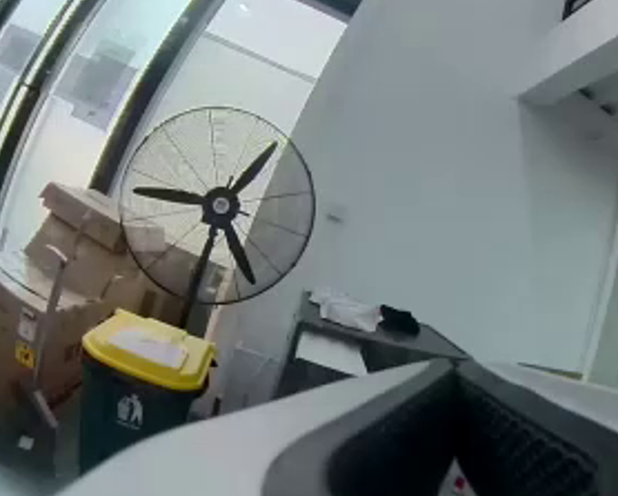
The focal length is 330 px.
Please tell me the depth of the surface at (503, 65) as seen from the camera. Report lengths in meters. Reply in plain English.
Seen from the camera, the surface at (503, 65) lies at a depth of 1.73 m.

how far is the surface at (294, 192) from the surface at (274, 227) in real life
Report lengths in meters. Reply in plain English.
Measured in 3D, the distance from the surface at (274, 227) to the surface at (294, 192) is 0.18 m.

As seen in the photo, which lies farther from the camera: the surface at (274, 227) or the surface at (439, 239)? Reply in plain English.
Given the surface at (274, 227) and the surface at (439, 239), the farther one from the lens is the surface at (439, 239).

